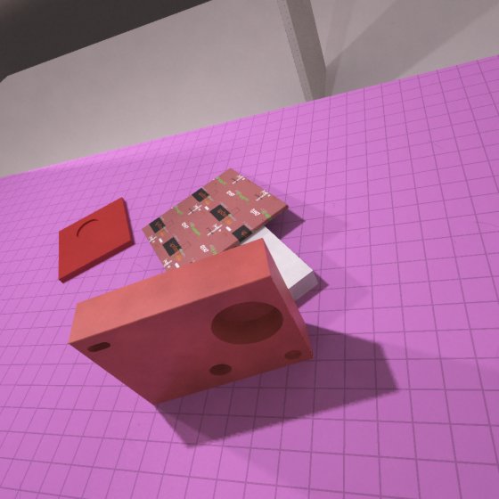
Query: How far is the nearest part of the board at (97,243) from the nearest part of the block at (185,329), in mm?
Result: 183
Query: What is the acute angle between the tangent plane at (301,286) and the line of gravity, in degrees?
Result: 1
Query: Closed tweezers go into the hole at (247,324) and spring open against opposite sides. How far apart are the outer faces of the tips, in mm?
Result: 49
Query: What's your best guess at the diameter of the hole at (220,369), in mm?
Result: 17
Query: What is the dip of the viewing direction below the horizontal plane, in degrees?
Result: 44
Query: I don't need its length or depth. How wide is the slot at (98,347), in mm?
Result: 7
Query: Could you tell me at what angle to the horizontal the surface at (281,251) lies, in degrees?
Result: 0
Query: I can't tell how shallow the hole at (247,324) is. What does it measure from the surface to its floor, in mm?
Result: 20
